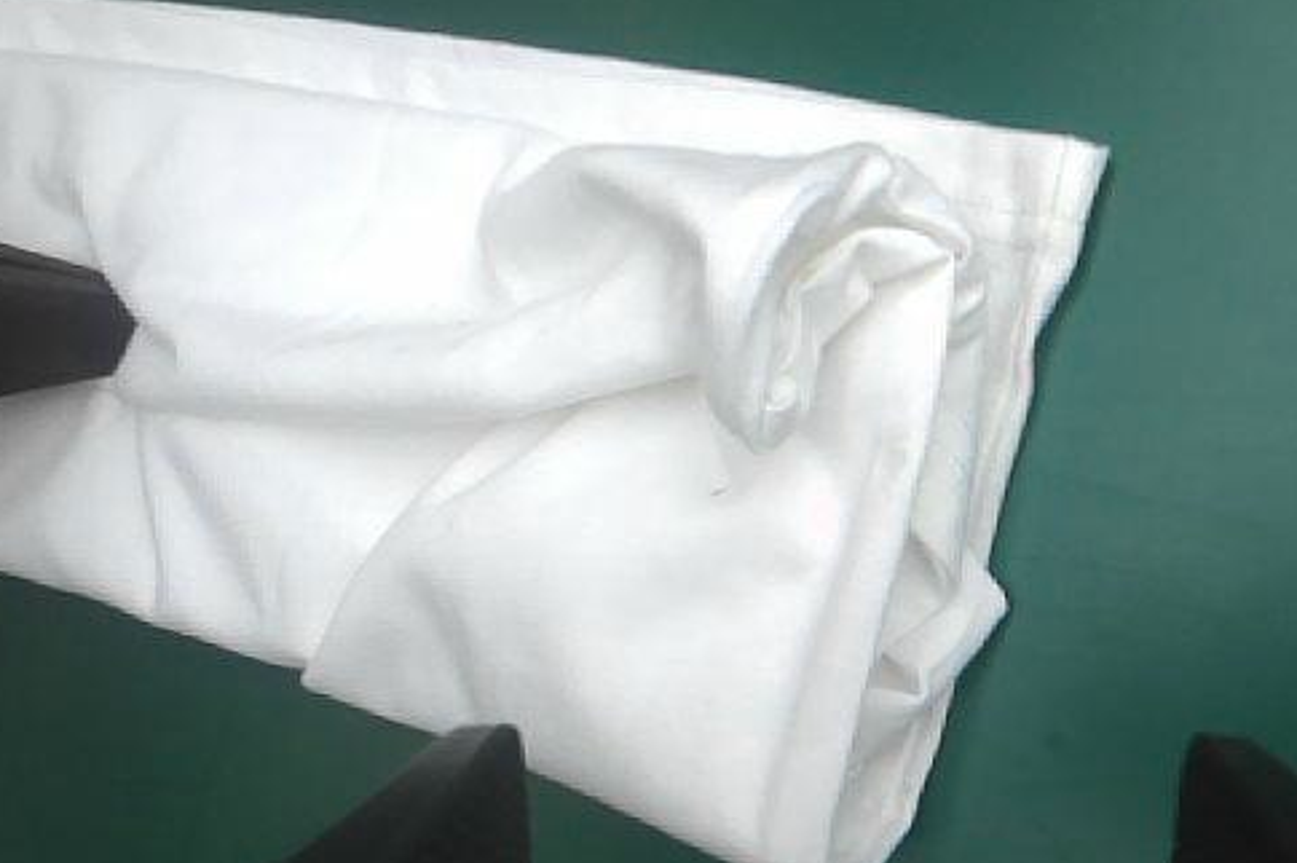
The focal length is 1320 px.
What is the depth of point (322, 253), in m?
0.304
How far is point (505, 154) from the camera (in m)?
0.295
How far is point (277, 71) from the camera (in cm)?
31.8
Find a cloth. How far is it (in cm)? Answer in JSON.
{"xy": [566, 397], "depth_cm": 25.7}
